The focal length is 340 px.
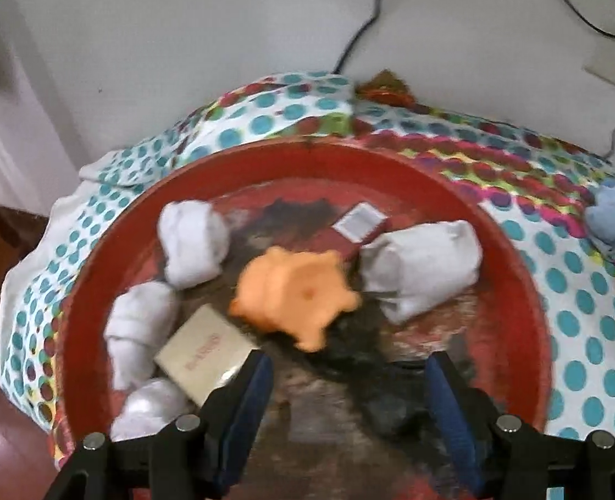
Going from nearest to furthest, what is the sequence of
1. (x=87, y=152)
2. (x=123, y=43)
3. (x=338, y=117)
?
(x=338, y=117) → (x=123, y=43) → (x=87, y=152)

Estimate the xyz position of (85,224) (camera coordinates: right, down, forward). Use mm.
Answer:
(-387, -48, 493)

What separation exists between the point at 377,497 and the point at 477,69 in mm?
423

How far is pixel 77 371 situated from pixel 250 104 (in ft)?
0.967

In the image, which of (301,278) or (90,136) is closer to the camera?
(301,278)

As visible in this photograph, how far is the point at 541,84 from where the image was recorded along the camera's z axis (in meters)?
0.295

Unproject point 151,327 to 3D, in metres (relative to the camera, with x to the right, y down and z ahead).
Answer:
(-0.095, 0.045, 0.185)

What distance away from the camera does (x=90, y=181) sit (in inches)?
21.60

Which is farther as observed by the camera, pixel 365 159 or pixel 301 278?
pixel 365 159

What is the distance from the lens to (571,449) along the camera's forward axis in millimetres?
54

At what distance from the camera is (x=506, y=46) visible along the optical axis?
27.9 centimetres

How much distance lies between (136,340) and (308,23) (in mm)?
373

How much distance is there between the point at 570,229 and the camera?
0.255m

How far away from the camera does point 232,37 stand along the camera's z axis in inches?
14.79

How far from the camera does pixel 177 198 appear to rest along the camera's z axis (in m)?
0.270

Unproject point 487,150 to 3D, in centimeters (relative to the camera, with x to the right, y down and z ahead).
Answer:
(19.4, -11.2, 32.2)

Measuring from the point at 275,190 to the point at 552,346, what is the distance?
26.3 cm

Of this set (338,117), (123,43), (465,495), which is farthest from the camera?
(123,43)

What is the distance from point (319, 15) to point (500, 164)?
0.268 m

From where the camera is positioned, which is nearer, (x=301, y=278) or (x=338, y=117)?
(x=301, y=278)

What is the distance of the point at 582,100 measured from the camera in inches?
11.08

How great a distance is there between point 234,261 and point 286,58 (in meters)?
0.288

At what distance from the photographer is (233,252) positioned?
0.848 ft
